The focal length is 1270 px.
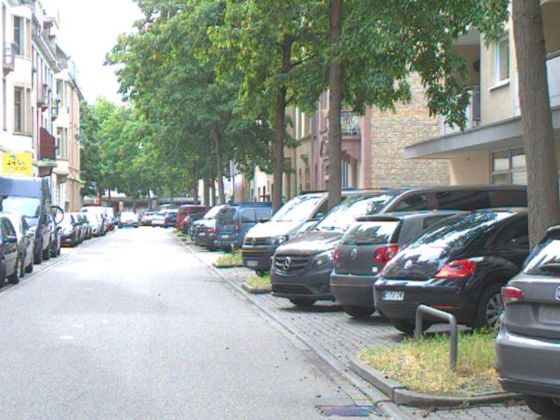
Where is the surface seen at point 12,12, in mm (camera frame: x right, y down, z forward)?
(-12788, -9029, 59969)

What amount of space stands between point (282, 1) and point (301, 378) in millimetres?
17277

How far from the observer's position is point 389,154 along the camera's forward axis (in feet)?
166

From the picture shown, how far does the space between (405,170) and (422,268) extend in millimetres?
36053

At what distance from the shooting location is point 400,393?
34.8 feet

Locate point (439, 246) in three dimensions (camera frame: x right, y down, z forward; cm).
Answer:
(187, 42, 1510)

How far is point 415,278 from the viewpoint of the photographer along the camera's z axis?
48.8ft

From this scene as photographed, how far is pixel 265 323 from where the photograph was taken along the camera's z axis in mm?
17903

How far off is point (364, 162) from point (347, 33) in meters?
25.4

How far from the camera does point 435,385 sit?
10.6 meters

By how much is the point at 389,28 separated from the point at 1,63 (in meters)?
34.3

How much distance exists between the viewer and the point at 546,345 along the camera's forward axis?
8780 millimetres

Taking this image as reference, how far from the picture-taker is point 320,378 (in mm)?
11937

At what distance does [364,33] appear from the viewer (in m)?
25.1

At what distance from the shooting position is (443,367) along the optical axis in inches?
445

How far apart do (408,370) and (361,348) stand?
3037mm

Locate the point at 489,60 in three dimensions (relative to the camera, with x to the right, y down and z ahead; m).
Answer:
(5.98, -4.08, 36.88)
